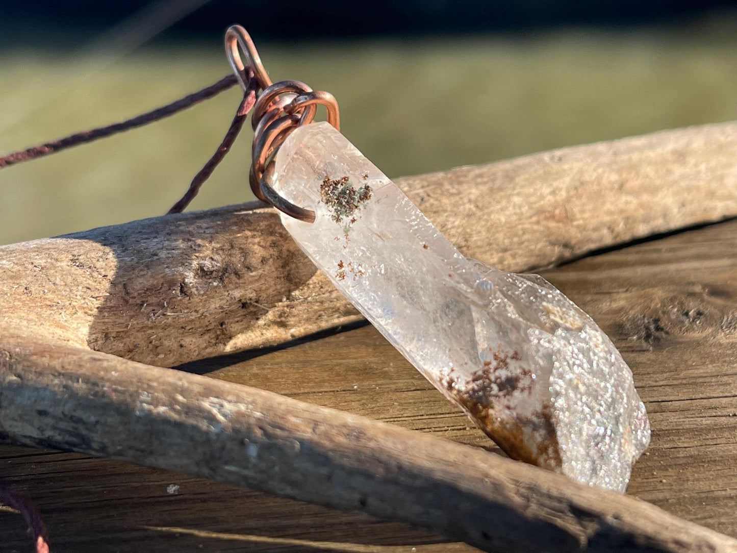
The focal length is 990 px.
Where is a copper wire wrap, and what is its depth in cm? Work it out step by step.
Position in the image: (274, 118)
Edge pixels: (242, 26), (296, 218)
Size in the image = √((296 − 242)² + (218 − 26)²) = 199 px
True size ≈ 2.1 cm
Depth = focal length × true size ÷ size in the image = 990 × 2.1 ÷ 199 = 10.4 cm
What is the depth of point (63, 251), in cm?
10.3
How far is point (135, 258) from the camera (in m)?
0.104
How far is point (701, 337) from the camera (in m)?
0.115
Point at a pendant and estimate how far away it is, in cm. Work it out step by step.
Position in the image: (447, 296)
Edge pixels: (226, 49), (628, 470)
Size in the image = √((628 − 226)² + (470 − 49)²) = 582 px
True size ≈ 5.7 cm
Depth = focal length × true size ÷ size in the image = 990 × 5.7 ÷ 582 = 9.7 cm
